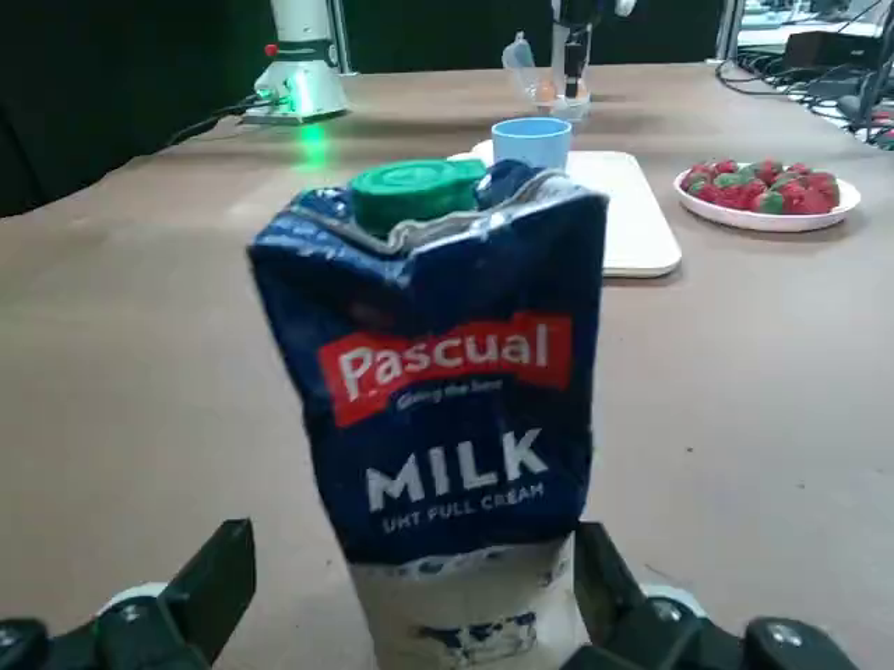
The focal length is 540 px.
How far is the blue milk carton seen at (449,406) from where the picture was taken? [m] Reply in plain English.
Its depth is about 0.115 m.
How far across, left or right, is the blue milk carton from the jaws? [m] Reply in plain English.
0.009 m right, approximately.
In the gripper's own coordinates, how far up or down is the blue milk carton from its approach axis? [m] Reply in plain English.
You need 0.044 m up.
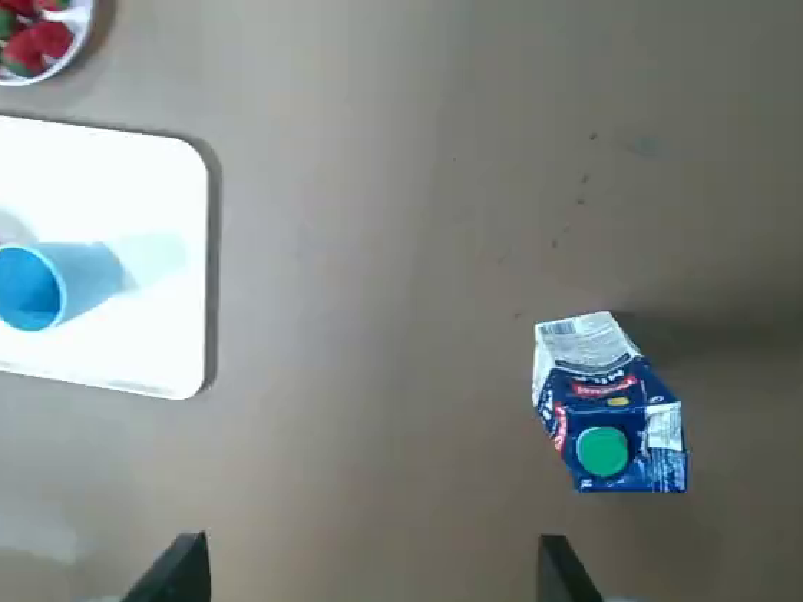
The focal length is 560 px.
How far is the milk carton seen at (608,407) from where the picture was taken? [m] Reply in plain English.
Its depth is about 0.360 m.
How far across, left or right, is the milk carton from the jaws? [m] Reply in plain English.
0.138 m right, approximately.
